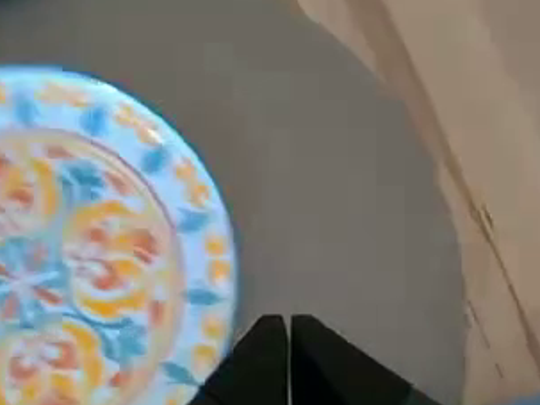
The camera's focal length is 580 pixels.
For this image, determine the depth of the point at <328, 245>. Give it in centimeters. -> roughly 28.6 centimetres
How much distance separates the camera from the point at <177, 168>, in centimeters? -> roughly 27.4 centimetres
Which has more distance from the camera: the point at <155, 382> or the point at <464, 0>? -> the point at <464, 0>
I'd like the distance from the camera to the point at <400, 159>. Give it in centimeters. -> roughly 30.0 centimetres
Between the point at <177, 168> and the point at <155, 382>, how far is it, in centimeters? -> roughly 10.0 centimetres
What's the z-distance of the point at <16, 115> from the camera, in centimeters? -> roughly 27.5 centimetres
